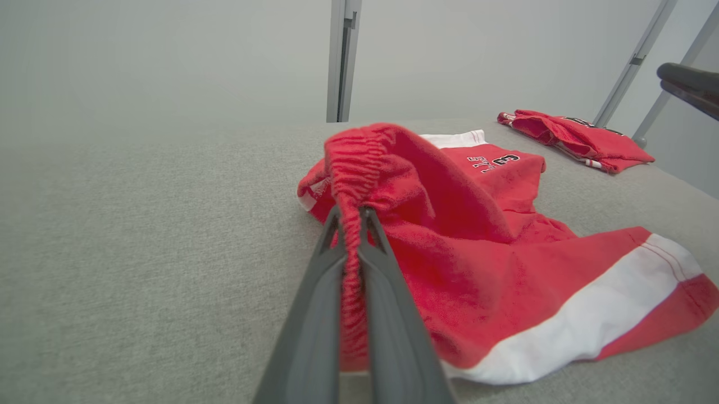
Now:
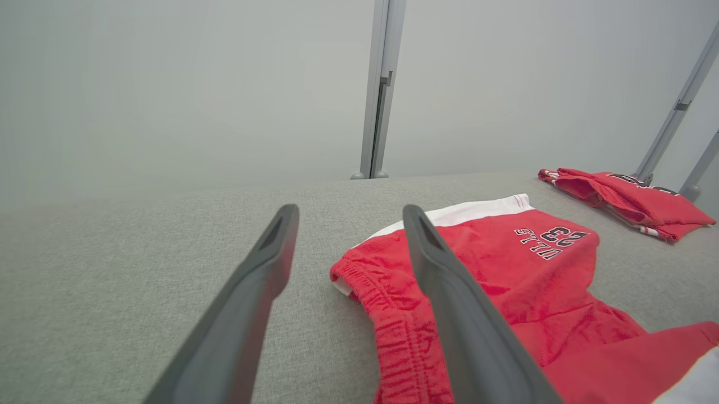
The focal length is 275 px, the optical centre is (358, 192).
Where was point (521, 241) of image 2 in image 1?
[473, 165]
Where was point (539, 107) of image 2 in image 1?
[504, 58]
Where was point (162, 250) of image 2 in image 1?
[106, 182]
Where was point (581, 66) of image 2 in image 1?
[546, 15]
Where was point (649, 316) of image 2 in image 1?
[585, 229]
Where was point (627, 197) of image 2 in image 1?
[576, 133]
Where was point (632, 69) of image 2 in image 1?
[594, 21]
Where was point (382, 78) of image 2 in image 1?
[346, 20]
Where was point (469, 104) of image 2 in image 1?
[436, 52]
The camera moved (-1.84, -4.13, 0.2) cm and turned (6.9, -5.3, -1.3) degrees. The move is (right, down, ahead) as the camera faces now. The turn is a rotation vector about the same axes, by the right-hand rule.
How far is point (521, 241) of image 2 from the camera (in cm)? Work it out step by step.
In image 1: (473, 165)
Lens distortion: small
With the camera's turn undone = (473, 165) rotated by (-6.9, 5.3, 1.3) degrees = (504, 201)
Disparity in y = 201 - 241 = -40 px
Pixels from centre = 201 - 192 = 9 px
Depth = (focal length * move down - pixels from centre * move ahead) / disparity = (275 * (-4.13) - 9 * 0.2) / (-40) = (-1135.75 - 1.8) / (-40) = -1137.55 / (-40) = 28.4 cm
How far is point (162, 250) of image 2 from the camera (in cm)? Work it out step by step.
In image 1: (106, 182)
Lens distortion: too large to triangulate
Depth by eye: about 27.4 cm
